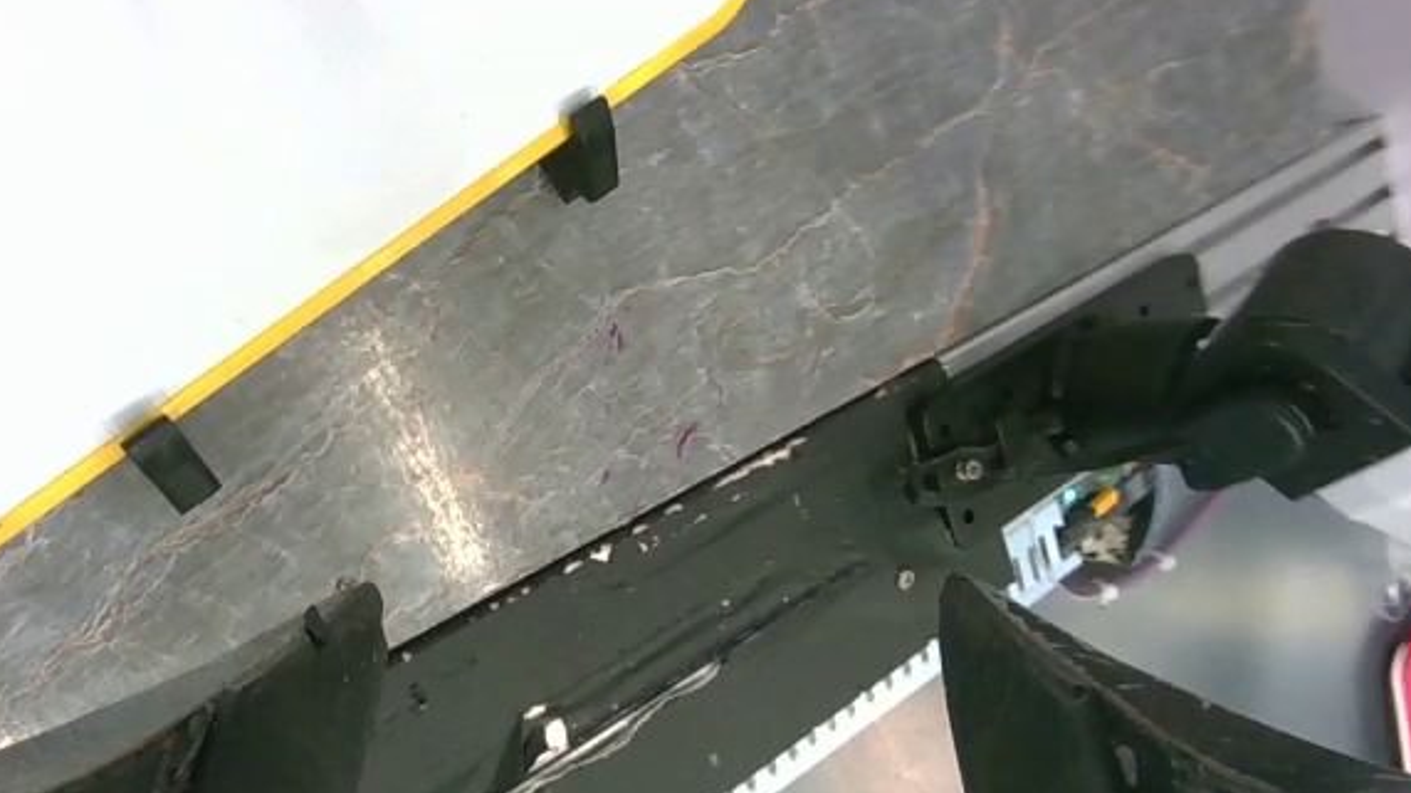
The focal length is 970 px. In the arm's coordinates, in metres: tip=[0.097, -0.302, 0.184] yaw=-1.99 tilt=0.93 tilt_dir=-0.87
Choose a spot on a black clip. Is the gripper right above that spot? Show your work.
Black clip: pixel (584, 169)
Spot straight below the gripper: (375, 518)
Gap right in the image ≈ 0.057 m
Gap up in the image ≈ 0.106 m
Image right, in the arm's axes = (cos(yaw), sin(yaw)) = (cos(-1.99), sin(-1.99)) = (-0.407, -0.913)
Image up, in the arm's axes = (-sin(yaw), cos(yaw)) = (0.913, -0.407)
Move = gap right · image right + gap up · image up = 0.057 · (-0.407, -0.913) + 0.106 · (0.913, -0.407) = (0.074, -0.095) m
Target = tip + move = (0.097, -0.302) + (0.074, -0.095) = (0.171, -0.397) m
Length of the move = √(0.074² + (-0.095)²) = 0.120 m
Lined up (within 0.02 m)? 0.120 ≥ 0.02, so no
